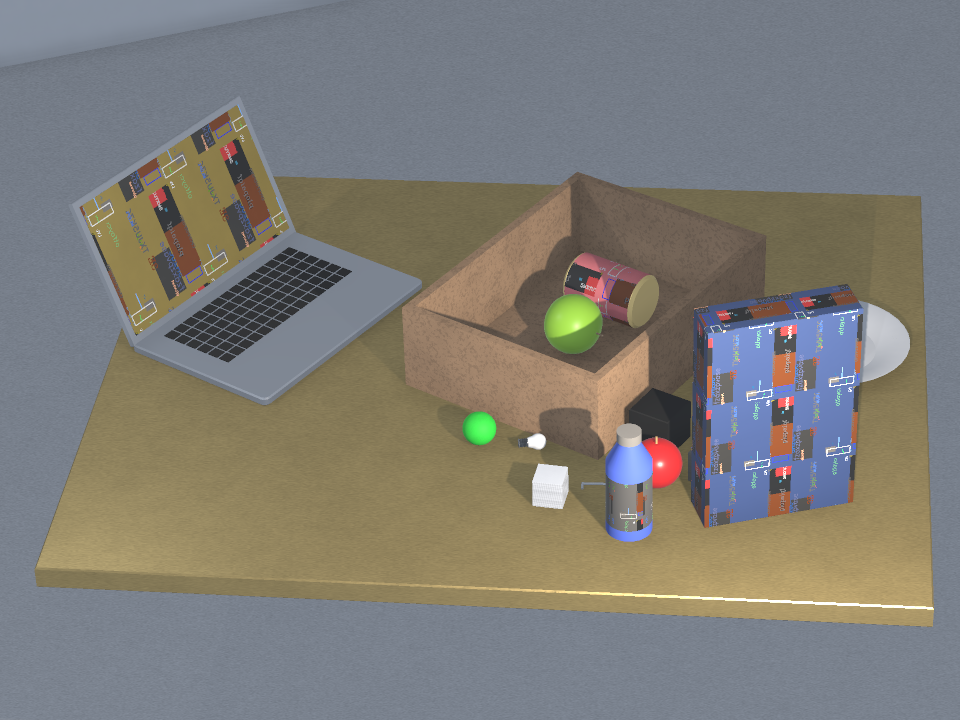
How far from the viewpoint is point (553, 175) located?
5.551 metres

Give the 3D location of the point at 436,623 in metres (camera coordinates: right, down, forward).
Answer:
(-0.065, 0.396, 4.491)

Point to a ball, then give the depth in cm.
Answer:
[479,428], 374.5 cm

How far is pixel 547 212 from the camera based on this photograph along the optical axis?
13.210 ft

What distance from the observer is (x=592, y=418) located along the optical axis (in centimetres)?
371.0

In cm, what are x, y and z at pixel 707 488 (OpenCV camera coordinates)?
(27.3, 15.4, 358.7)

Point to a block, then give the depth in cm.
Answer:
[550,486], 364.4 cm

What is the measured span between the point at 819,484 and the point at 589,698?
0.832 metres

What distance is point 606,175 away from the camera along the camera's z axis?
5.546 meters

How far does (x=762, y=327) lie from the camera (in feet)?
11.393

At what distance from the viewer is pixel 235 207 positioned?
13.452 feet

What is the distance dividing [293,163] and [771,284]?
1744 mm

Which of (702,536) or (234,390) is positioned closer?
(702,536)

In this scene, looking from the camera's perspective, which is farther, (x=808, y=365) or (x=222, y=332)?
(x=222, y=332)

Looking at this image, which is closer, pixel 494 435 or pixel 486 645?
pixel 494 435

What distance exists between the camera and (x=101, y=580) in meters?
3.593

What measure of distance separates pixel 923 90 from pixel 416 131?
3.226 feet

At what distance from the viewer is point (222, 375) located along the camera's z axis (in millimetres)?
3895

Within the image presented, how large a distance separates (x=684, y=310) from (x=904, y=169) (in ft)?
5.996
